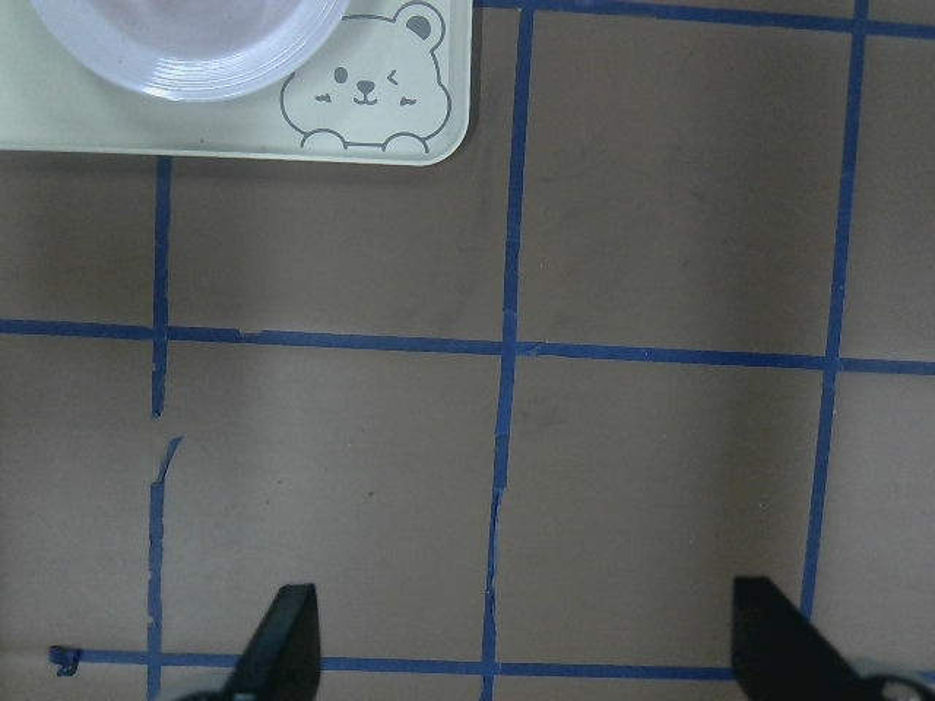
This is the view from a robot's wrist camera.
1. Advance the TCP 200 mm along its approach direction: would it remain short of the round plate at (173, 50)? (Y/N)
Y
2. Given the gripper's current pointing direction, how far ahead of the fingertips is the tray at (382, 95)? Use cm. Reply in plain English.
The approach depth from the fingertips to the tray at (382, 95) is about 33.2 cm.
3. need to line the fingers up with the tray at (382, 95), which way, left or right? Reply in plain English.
Measured against the claw, the tray at (382, 95) lies left.
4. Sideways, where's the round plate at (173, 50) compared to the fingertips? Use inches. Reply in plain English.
Lining my fingers up with the round plate at (173, 50) takes a sideways move of 8.4 in to the left.
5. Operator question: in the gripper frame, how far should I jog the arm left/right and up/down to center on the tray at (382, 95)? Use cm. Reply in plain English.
To line the gripper up with the tray at (382, 95) in its own frame, it should move 7.4 cm to the left and 19.8 cm up.
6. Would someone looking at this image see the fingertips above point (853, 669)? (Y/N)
Y.
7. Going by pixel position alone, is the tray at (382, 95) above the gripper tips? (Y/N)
Y.
